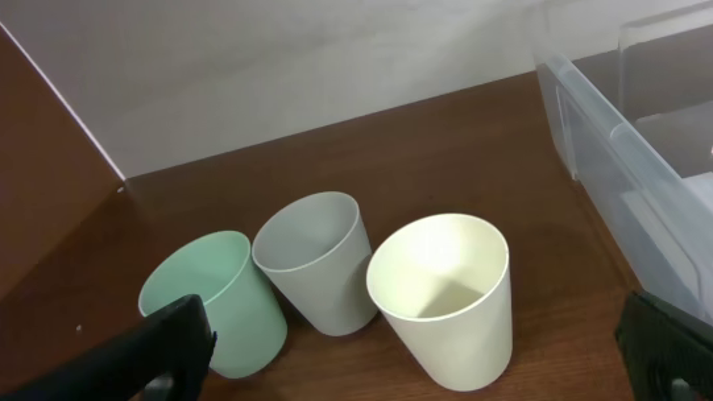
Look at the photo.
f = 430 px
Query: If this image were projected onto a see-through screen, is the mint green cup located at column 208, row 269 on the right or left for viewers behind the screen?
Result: right
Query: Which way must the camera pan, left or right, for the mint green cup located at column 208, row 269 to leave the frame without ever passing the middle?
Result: right
